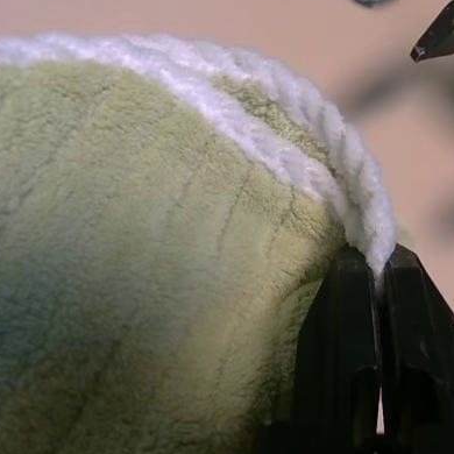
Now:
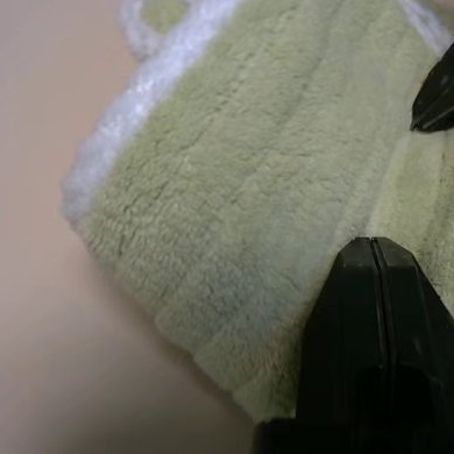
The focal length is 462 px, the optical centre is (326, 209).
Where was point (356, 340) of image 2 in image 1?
on the gripper
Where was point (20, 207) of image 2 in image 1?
out of view
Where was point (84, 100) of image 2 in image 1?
out of view
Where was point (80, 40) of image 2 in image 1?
out of view
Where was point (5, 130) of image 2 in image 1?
out of view
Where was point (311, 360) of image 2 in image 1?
on the gripper
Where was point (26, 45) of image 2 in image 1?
out of view
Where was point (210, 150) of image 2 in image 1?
out of view
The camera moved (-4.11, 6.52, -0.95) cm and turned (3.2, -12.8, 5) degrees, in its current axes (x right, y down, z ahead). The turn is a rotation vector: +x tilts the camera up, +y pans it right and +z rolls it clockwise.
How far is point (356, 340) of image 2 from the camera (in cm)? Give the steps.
In image 1: it moves with the camera, so can't triangulate
Depth ≈ 8.2 cm
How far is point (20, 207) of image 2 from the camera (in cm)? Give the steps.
In image 1: out of view, so can't triangulate
Depth ≈ 14.4 cm
